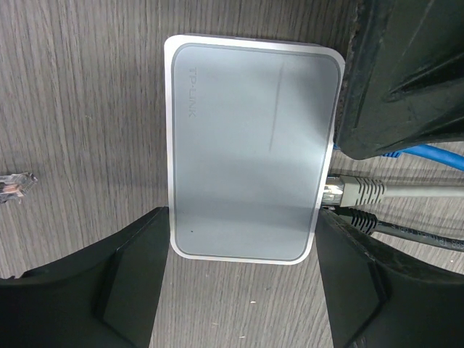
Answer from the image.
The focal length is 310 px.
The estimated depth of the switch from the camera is 130 millimetres.
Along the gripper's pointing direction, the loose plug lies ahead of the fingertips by 5 millimetres.
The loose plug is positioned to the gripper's left.
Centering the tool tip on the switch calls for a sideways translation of 5 millimetres to the right.
